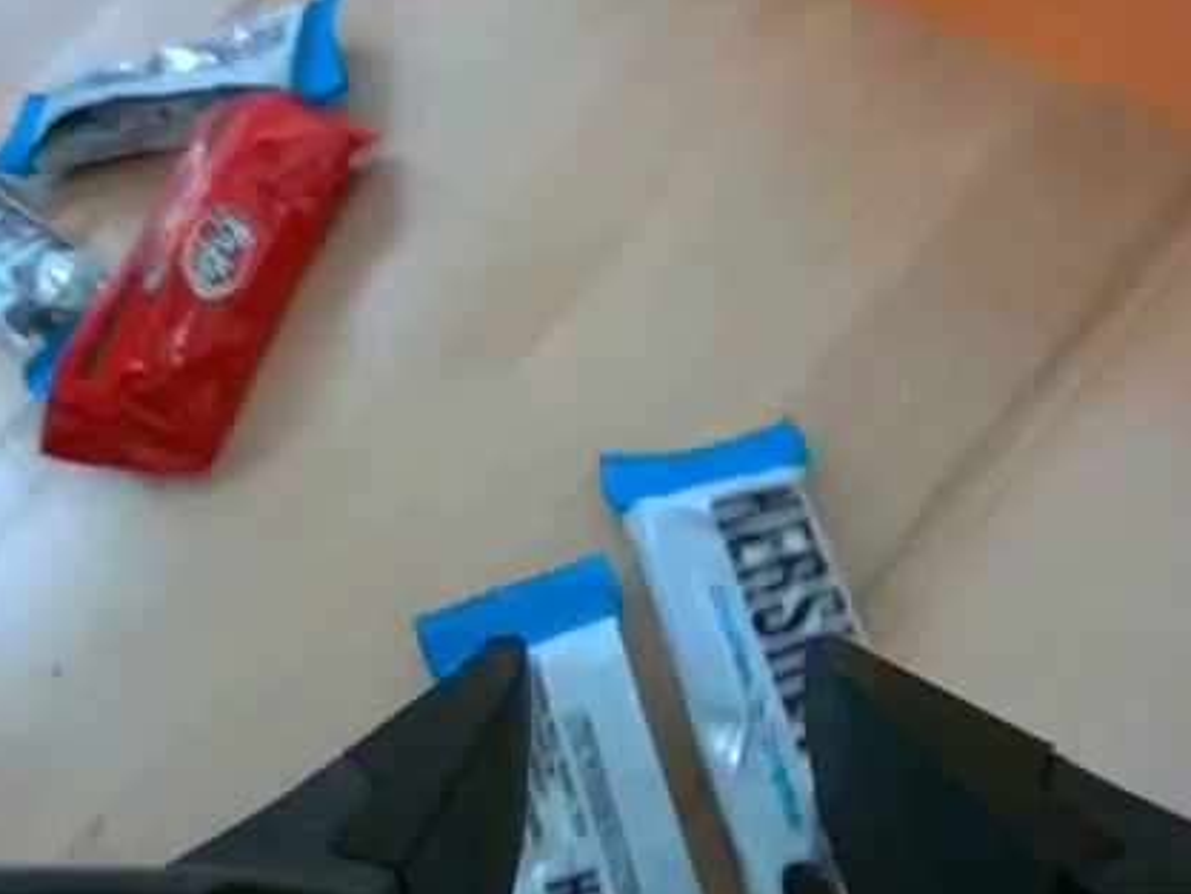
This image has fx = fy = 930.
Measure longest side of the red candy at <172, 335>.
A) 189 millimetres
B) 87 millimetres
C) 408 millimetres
B)

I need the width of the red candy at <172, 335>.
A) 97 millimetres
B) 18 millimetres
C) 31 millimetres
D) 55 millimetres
C)

